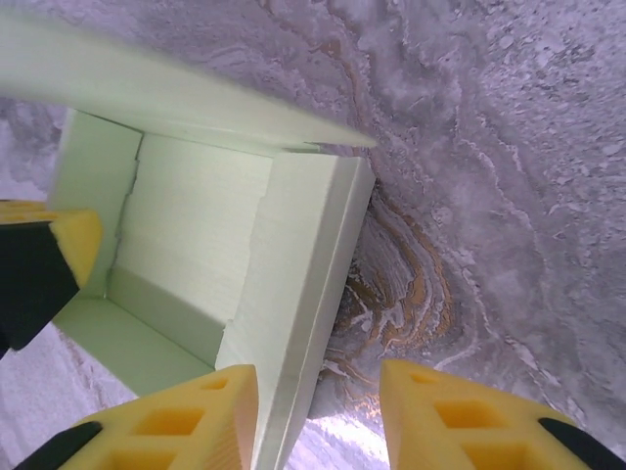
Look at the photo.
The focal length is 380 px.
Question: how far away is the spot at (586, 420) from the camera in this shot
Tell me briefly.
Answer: 0.104 m.

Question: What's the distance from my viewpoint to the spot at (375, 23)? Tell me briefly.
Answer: Somewhere near 0.145 m.

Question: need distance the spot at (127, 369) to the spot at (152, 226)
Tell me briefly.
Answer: Around 0.078 m, point to point.

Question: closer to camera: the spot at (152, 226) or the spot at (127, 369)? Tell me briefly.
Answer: The spot at (127, 369).

